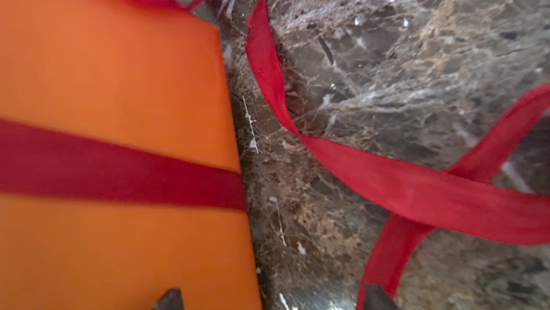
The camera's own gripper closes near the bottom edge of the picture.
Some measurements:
Operator: The red ribbon at pixel 453,200: still ahead of the fingertips after they advance 35 millimetres in the direction they face?
Robot: No.
Operator: Lateral shift needed to align the end effector with the orange gift box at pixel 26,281 (millimetres)?
Robot: Left 68 millimetres.
Operator: depth of the orange gift box
Answer in millimetres.
Robot: 76 millimetres.
Operator: Left or right: which way must the jaws travel to line up with the red ribbon at pixel 453,200?
Robot: Right.
